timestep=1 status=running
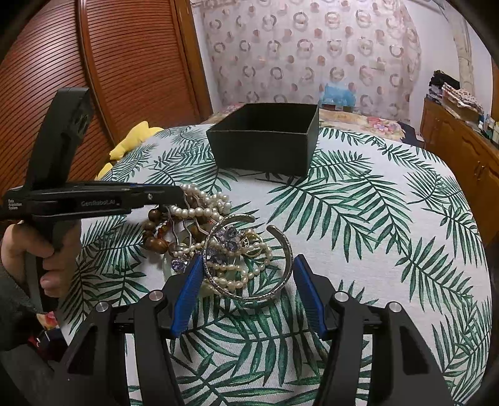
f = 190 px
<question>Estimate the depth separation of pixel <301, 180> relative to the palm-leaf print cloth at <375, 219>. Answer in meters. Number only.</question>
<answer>0.058</answer>
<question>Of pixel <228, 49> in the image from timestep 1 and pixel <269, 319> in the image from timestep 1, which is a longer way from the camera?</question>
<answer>pixel <228, 49> in the image from timestep 1</answer>
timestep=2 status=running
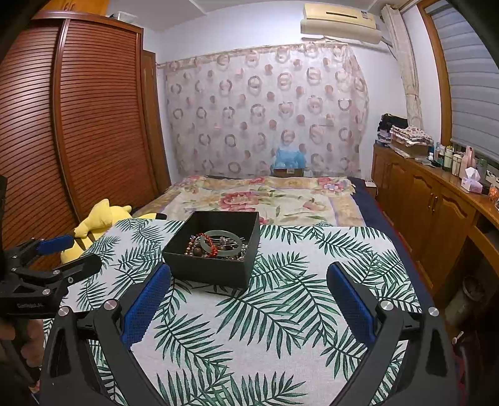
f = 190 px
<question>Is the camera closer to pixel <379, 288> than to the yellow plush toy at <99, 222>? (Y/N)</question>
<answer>Y</answer>
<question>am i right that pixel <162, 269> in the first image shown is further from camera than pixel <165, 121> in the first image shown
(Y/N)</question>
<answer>N</answer>
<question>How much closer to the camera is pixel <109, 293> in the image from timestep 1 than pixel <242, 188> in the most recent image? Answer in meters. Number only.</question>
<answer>1.240</answer>
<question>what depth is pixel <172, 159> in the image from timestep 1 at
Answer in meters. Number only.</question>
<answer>0.321</answer>
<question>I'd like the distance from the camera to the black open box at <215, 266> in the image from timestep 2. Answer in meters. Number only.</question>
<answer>0.243</answer>
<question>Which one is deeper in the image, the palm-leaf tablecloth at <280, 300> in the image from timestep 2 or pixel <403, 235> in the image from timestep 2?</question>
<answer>pixel <403, 235> in the image from timestep 2</answer>
